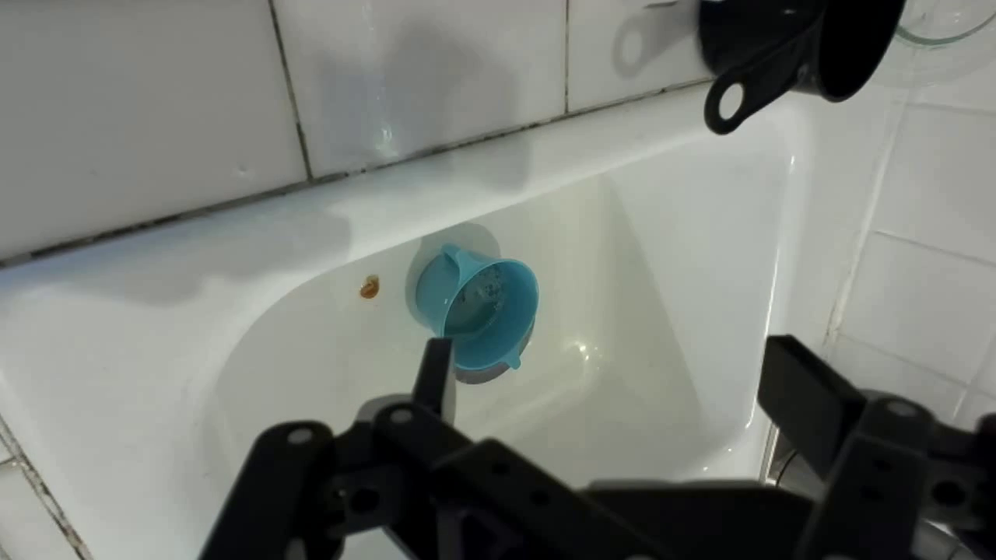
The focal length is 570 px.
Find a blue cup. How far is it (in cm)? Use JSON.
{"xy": [514, 311], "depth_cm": 49.7}
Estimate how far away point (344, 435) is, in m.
0.12
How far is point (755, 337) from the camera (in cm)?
50.2
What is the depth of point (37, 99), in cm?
13.2
